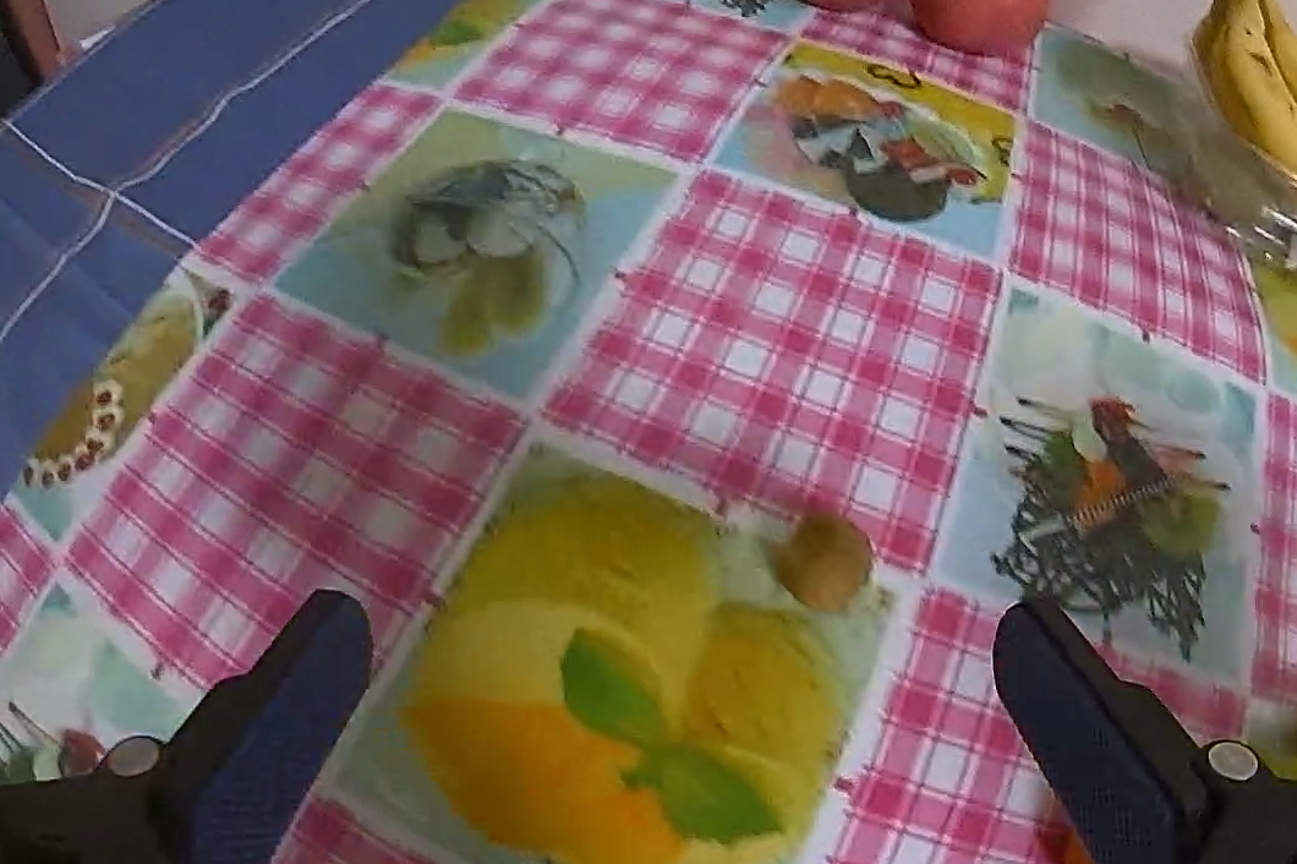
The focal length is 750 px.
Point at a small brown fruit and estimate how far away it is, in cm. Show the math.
Position in the image: (822, 561)
Endpoints: (795, 599), (855, 525)
Size in pixels = √((855 − 795)² + (599 − 525)²) = 95 px
Physical size ≈ 2.3 cm
Depth = focal length × physical size ÷ size in pixels = 750 × 2.3 ÷ 95 = 18.2 cm
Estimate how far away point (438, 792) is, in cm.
15.6
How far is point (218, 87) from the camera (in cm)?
31.9
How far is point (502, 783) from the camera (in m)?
0.16
